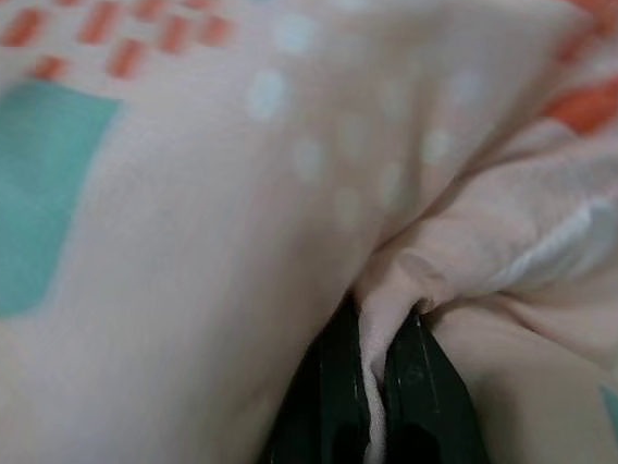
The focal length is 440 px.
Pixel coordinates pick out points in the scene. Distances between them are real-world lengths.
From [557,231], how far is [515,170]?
0.019 m

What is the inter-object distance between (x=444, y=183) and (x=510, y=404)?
0.040 meters

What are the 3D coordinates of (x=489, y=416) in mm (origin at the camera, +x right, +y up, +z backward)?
(29, -29, -69)

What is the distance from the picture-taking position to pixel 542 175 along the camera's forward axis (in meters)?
0.091

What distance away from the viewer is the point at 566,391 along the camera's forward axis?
0.237 feet

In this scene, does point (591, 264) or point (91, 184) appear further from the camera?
point (591, 264)

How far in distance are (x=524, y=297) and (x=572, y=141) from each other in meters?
0.033

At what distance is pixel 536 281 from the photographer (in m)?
0.090

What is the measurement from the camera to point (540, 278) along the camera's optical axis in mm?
90

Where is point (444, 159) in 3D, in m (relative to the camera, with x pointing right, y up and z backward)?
(0.026, 0.014, -0.085)

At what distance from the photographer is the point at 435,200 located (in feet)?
0.281

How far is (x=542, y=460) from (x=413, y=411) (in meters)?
0.020

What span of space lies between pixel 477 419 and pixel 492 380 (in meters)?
0.015

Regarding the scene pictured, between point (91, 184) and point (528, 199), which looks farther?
point (528, 199)

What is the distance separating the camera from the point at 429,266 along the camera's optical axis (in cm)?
8.3

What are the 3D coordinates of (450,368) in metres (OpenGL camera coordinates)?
(0.022, -0.021, -0.069)

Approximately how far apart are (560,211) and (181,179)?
3.23 inches

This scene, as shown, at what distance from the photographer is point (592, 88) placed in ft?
0.290

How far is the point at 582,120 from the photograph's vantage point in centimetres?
8.6

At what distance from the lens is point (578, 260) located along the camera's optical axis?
0.096 m
